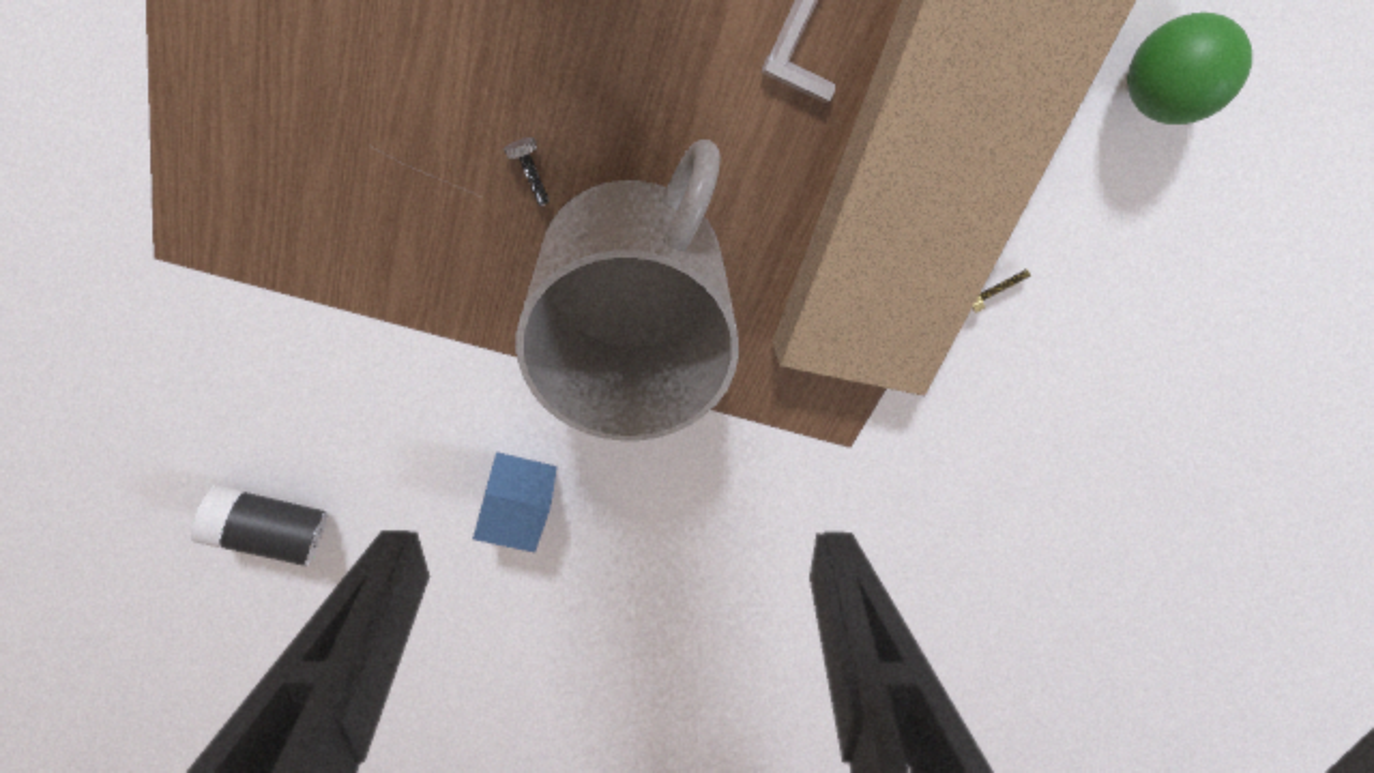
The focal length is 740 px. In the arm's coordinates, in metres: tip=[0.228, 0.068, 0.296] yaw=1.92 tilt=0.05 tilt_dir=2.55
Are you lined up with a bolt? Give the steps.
Bolt: pixel (529, 166)
Spot straight below the gripper: (636, 144)
Error right in the picture ≈ -0.047 m
Error up in the picture ≈ -0.007 m
Picture right, in the arm's axes = (cos(yaw), sin(yaw)) = (cos(1.92), sin(1.92)) = (-0.342, 0.940)
Picture up, in the arm's axes = (-sin(yaw), cos(yaw)) = (-0.940, -0.342)
Move = error right × picture right + error up × picture up = -0.047 × (-0.342, 0.940) + (-0.007) × (-0.940, -0.342) = (0.023, -0.042) m
Target = tip + move = (0.228, 0.068) + (0.023, -0.042) = (0.251, 0.026) m
Length of the move = √(0.023² + (-0.042)²) = 0.048 m
Lined up (within 0.02 m)? 0.048 ≥ 0.02, so no
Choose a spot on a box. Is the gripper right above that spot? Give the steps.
Box: pixel (937, 181)
Spot straight below the gripper: (636, 144)
Error right in the picture ≈ 0.130 m
Error up in the picture ≈ -0.008 m
Picture right, in the arm's axes = (cos(yaw), sin(yaw)) = (cos(1.92), sin(1.92)) = (-0.342, 0.940)
Picture up, in the arm's axes = (-sin(yaw), cos(yaw)) = (-0.940, -0.342)
Move = error right × picture right + error up × picture up = 0.130 × (-0.342, 0.940) + (-0.008) × (-0.940, -0.342) = (-0.037, 0.125) m
Target = tip + move = (0.228, 0.068) + (-0.037, 0.125) = (0.191, 0.193) m
Length of the move = √((-0.037)² + 0.125²) = 0.130 m
Lined up (within 0.02 m)? 0.130 ≥ 0.02, so no
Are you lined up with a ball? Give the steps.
Ball: pixel (1190, 67)
Spot straight below the gripper: (636, 144)
Error right in the picture ≈ 0.217 m
Error up in the picture ≈ 0.040 m
Picture right, in the arm's axes = (cos(yaw), sin(yaw)) = (cos(1.92), sin(1.92)) = (-0.342, 0.940)
Picture up, in the arm's axes = (-sin(yaw), cos(yaw)) = (-0.940, -0.342)
Move = error right × picture right + error up × picture up = 0.217 × (-0.342, 0.940) + 0.040 × (-0.940, -0.342) = (-0.112, 0.190) m
Target = tip + move = (0.228, 0.068) + (-0.112, 0.190) = (0.116, 0.258) m
Length of the move = √((-0.112)² + 0.190²) = 0.221 m
Lined up (within 0.02 m)? 0.221 ≥ 0.02, so no
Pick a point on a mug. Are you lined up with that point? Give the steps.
Mug: pixel (632, 314)
Spot straight below the gripper: (636, 144)
Error right in the picture ≈ -0.004 m
Error up in the picture ≈ -0.085 m
Picture right, in the arm's axes = (cos(yaw), sin(yaw)) = (cos(1.92), sin(1.92)) = (-0.342, 0.940)
Picture up, in the arm's axes = (-sin(yaw), cos(yaw)) = (-0.940, -0.342)
Move = error right × picture right + error up × picture up = -0.004 × (-0.342, 0.940) + (-0.085) × (-0.940, -0.342) = (0.081, 0.025) m
Target = tip + move = (0.228, 0.068) + (0.081, 0.025) = (0.309, 0.093) m
Length of the move = √(0.081² + 0.025²) = 0.085 m
Lined up (within 0.02 m)? 0.085 ≥ 0.02, so no
